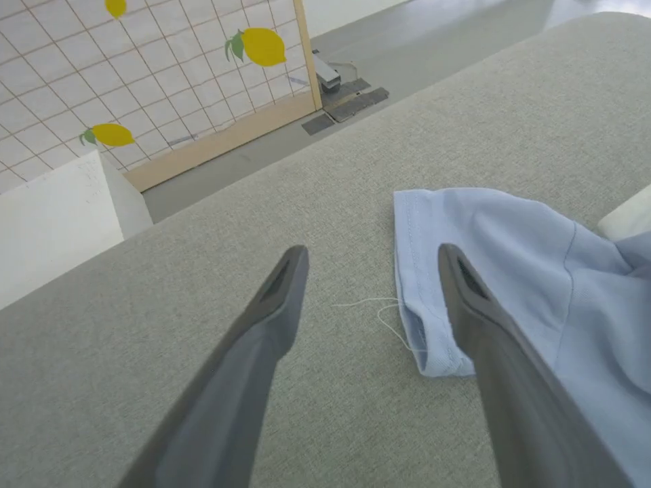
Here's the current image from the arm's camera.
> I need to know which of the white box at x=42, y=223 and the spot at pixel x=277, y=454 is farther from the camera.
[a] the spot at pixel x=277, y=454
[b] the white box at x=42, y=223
b
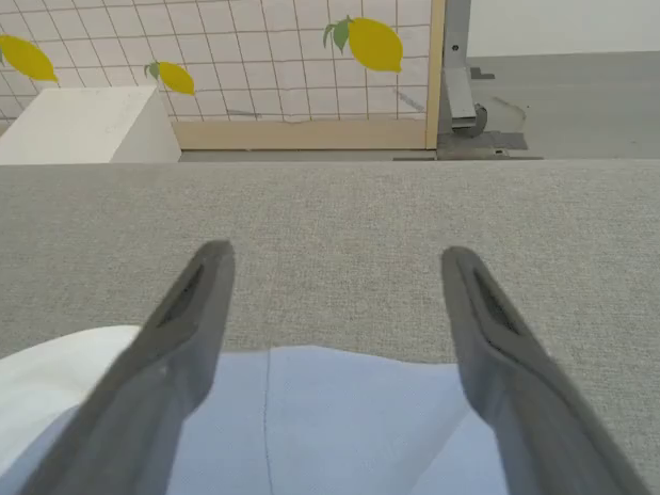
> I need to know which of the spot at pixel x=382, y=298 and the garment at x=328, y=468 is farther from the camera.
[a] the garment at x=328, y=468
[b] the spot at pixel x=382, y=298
b
